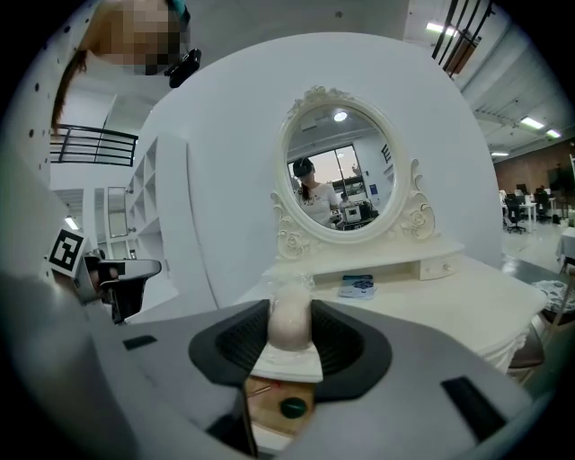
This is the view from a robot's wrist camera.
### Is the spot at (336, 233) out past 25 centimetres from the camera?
yes

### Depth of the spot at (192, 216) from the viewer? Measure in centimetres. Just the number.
85.8

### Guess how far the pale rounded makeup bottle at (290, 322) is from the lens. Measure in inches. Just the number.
3.6

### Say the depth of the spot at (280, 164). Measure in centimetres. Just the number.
55.7

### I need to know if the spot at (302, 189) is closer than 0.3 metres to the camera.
no

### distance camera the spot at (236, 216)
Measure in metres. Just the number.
0.715

